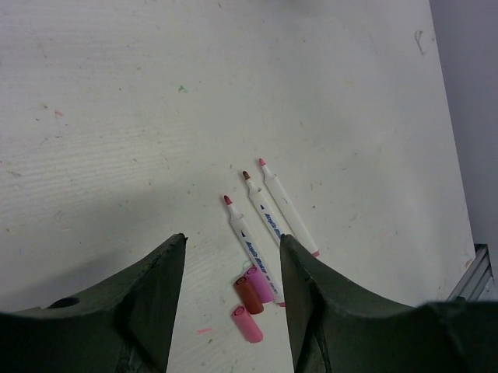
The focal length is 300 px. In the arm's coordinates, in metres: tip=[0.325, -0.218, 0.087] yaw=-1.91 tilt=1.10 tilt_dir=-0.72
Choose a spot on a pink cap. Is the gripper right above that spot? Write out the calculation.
Pink cap: pixel (247, 326)
Going straight down, the gripper lands at: (171, 235)
Gap right in the image ≈ 0.064 m
Gap up in the image ≈ -0.071 m
Image right, in the arm's axes = (cos(yaw), sin(yaw)) = (cos(-1.91), sin(-1.91)) = (-0.333, -0.943)
Image up, in the arm's axes = (-sin(yaw), cos(yaw)) = (0.943, -0.333)
Move = gap right × image right + gap up × image up = 0.064 × (-0.333, -0.943) + (-0.071) × (0.943, -0.333) = (-0.088, -0.037) m
Goal = tip + move = (0.325, -0.218) + (-0.088, -0.037) = (0.237, -0.255) m
Length of the move = √((-0.088)² + (-0.037)²) = 0.095 m
Lined up (within 0.02 m)? 0.095 ≥ 0.02, so no
